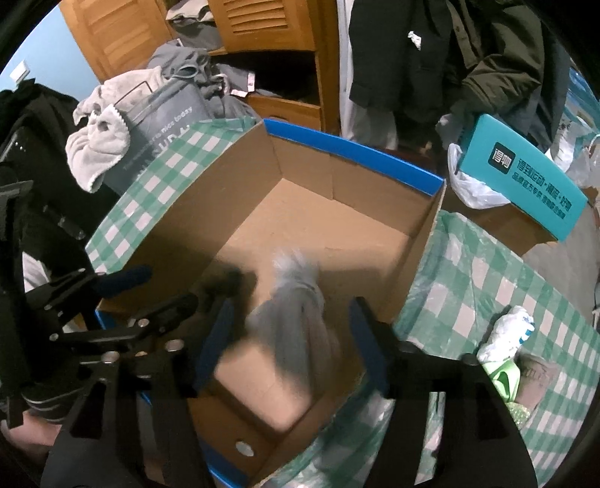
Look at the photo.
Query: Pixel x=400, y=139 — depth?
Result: Depth: 67.8cm.
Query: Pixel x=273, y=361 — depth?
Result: Depth: 23.2cm.
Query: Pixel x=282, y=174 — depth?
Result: Depth: 34.4cm.
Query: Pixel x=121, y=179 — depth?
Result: Depth: 43.0cm.
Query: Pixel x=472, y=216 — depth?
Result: Depth: 43.0cm.
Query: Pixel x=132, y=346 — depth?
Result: Depth: 9.1cm.
